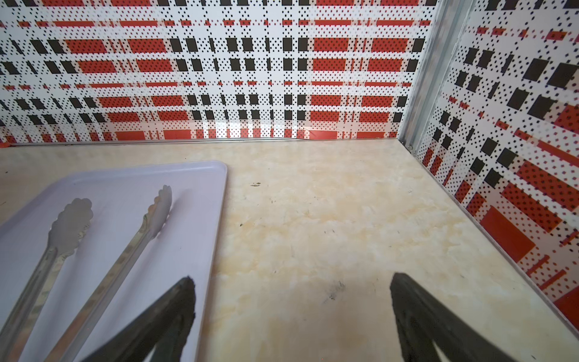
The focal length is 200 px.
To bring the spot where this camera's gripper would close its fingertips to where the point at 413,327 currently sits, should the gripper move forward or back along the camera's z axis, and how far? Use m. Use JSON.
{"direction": "back", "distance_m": 0.019}

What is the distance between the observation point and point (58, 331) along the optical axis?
0.173m

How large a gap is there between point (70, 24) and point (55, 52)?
70 mm

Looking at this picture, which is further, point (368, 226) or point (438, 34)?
point (438, 34)

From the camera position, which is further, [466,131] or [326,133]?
[326,133]

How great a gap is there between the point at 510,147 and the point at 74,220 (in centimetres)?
56.8

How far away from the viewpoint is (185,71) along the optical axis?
42.5 cm

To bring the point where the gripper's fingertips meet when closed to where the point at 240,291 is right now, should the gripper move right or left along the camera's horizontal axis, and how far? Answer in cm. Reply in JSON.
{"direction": "left", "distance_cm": 5.2}

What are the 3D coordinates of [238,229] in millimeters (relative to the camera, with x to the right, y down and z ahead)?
(-71, 64, 261)

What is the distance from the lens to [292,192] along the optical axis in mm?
320

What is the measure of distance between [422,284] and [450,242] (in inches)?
2.98

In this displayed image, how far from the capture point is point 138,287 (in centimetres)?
20.0

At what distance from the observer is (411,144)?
470 millimetres

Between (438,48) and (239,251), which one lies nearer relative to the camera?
(239,251)

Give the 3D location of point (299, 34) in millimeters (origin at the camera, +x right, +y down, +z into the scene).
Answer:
(12, -256, 390)

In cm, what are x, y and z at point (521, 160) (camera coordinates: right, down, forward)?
(30.4, -2.0, 27.0)

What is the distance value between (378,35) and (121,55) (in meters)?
0.506

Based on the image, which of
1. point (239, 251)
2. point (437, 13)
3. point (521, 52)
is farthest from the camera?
point (437, 13)

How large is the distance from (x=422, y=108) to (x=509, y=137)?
6.85 inches

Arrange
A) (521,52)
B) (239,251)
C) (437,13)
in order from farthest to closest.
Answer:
(437,13) → (521,52) → (239,251)

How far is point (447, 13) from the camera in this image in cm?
35.2

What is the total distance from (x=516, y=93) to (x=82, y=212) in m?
0.583

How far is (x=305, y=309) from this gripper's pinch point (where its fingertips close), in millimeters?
120

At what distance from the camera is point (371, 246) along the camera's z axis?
0.245m

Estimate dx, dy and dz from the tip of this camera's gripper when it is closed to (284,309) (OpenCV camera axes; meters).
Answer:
(-0.008, 0.067, 0.098)

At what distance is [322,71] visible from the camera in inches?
16.87

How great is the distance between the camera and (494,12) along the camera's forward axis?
30.1cm
